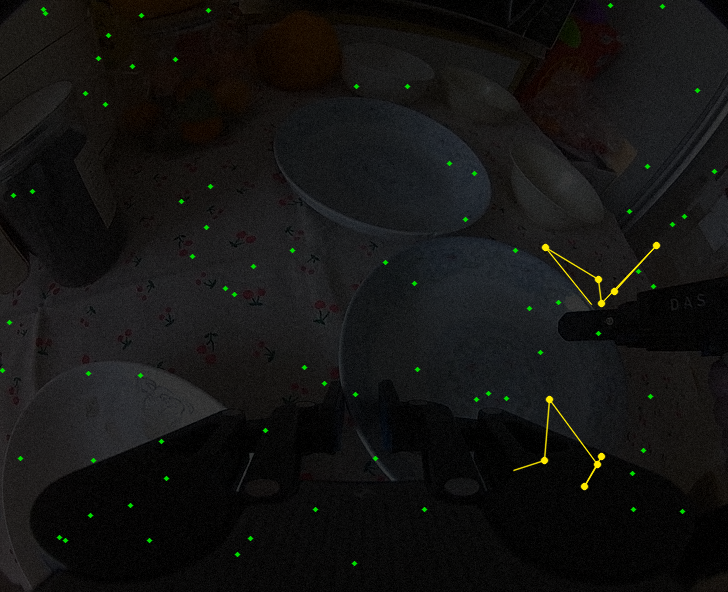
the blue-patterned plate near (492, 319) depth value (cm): 18.8
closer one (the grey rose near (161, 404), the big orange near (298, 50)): grey rose
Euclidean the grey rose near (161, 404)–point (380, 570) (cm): 12.7
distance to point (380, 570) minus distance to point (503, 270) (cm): -14.9
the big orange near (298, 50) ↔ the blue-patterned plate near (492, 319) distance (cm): 28.4
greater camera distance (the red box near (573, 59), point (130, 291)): red box near (573, 59)
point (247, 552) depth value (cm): 4.1
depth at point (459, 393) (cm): 17.0
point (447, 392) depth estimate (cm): 16.9
